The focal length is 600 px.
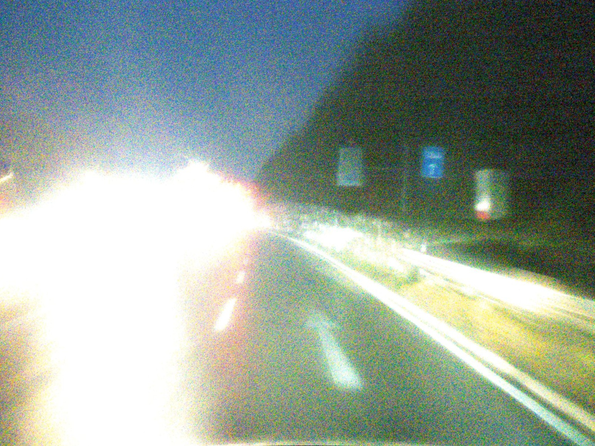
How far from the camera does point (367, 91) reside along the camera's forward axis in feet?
114

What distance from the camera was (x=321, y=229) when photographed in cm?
2546

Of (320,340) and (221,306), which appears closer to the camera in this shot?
(320,340)

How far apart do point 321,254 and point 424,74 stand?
13.0m

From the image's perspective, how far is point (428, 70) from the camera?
12873 millimetres

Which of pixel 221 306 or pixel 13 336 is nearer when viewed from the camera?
pixel 13 336

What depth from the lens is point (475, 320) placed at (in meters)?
7.92

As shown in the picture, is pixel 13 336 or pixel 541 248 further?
pixel 541 248

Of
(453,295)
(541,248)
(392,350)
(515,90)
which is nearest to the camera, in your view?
(392,350)

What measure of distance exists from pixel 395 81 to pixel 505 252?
448cm

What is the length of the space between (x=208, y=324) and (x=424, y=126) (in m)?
6.88

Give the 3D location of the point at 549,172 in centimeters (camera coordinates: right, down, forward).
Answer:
(689, -131, 1631)

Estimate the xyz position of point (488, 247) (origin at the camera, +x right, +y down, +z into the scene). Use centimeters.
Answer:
(461, 56, 1443)

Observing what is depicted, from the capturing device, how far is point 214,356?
6.57 metres

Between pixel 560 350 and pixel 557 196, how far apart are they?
9.53 metres

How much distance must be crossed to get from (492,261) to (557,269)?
3676 mm

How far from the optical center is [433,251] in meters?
14.7

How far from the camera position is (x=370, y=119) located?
35460 mm

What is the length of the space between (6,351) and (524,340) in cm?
568

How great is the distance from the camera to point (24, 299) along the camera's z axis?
36.2ft

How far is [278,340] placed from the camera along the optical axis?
24.6 ft

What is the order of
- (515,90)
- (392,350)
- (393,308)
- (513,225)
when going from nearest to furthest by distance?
(392,350) → (393,308) → (513,225) → (515,90)

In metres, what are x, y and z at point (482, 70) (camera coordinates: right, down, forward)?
(4.67, -3.66, 15.05)
